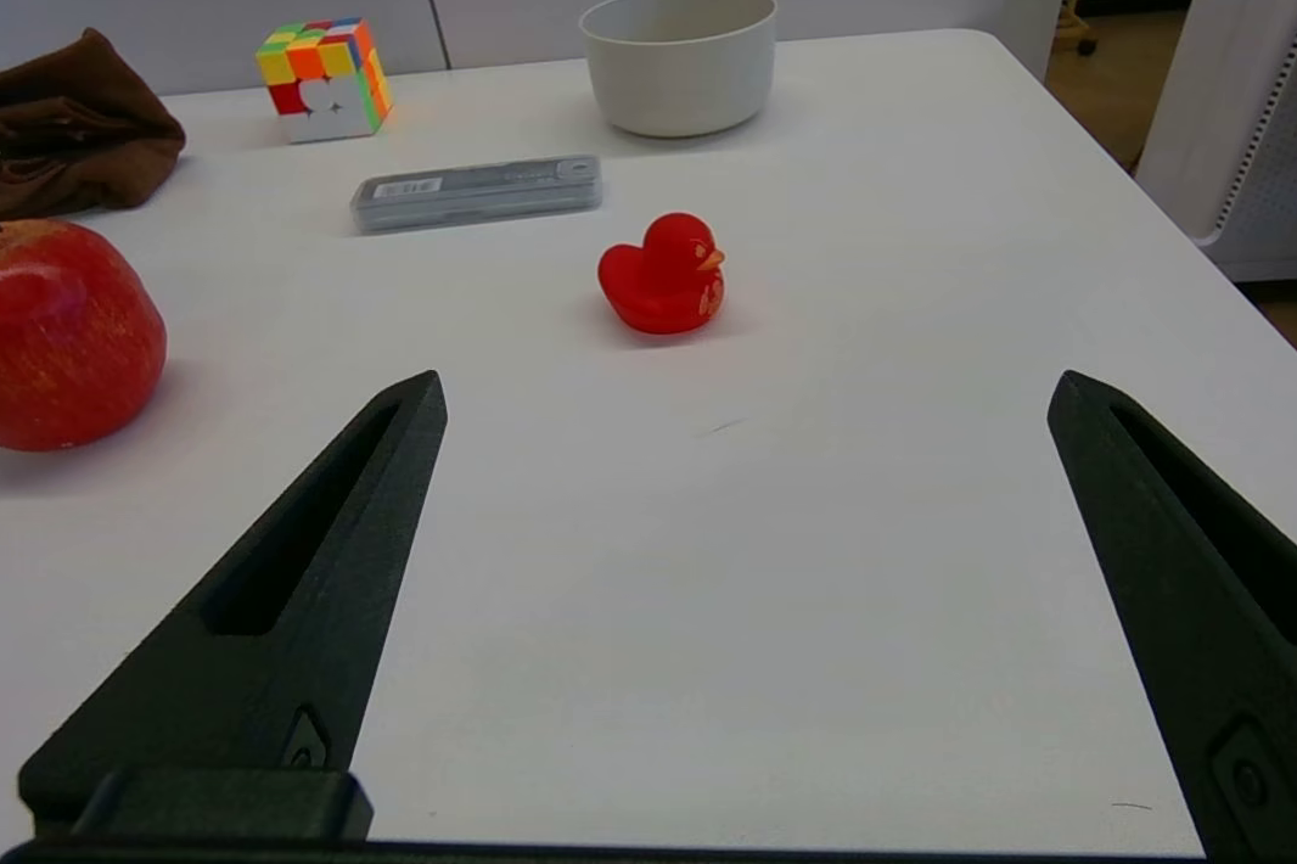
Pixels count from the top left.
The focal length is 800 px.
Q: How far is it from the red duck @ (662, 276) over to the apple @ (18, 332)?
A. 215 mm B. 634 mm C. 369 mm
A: A. 215 mm
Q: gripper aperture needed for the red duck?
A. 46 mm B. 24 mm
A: A. 46 mm
